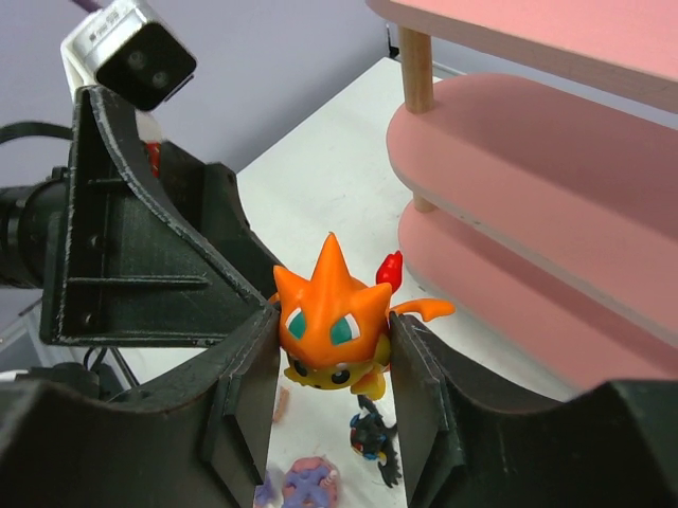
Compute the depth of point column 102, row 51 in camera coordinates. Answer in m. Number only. 0.193
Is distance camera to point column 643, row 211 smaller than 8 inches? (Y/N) N
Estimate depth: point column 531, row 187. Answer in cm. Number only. 35.1
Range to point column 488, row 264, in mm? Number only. 502
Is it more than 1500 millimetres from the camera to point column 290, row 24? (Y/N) N
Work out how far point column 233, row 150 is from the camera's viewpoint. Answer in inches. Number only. 30.1
